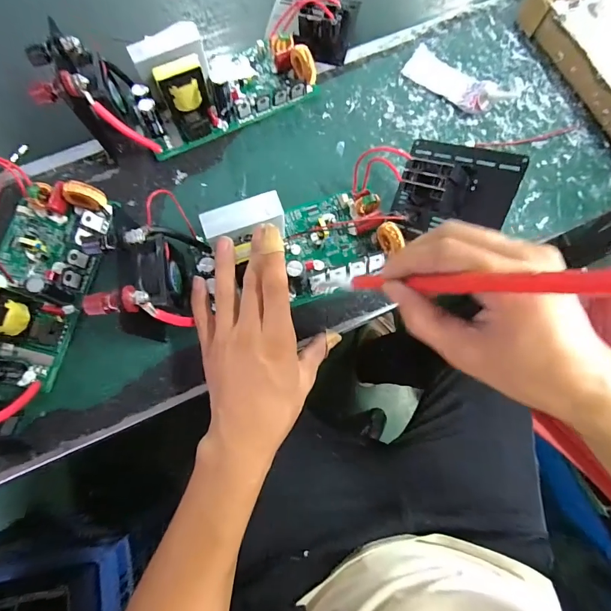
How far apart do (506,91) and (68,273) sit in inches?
19.40

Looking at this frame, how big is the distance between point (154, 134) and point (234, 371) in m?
0.260

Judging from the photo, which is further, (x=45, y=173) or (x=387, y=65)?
(x=387, y=65)

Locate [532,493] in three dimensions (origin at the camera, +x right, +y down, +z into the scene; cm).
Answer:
(28.1, 23.3, 47.9)

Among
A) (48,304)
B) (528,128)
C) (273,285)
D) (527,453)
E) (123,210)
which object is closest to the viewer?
(273,285)

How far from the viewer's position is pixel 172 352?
0.349 m

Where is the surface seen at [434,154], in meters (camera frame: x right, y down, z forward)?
(0.114, -0.135, 0.337)

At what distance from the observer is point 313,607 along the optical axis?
0.360 metres

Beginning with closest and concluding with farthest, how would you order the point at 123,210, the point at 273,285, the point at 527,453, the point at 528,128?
the point at 273,285, the point at 123,210, the point at 528,128, the point at 527,453

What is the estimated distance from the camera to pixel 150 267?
29.6 centimetres

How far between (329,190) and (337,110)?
0.316 ft

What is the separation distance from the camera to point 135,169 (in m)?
0.380

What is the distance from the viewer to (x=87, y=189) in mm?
335

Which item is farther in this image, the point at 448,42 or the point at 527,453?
the point at 527,453

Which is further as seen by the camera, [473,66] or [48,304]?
[473,66]

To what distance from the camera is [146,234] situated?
0.298 metres

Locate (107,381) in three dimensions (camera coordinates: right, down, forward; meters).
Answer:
(-0.179, 0.068, 0.335)

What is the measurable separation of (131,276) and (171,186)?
13.3 centimetres

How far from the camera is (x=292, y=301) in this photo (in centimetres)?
35.1

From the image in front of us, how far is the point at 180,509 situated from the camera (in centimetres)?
28.2

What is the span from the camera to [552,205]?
1.290 feet

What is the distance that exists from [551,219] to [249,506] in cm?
39.2

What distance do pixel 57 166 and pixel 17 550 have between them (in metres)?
0.923
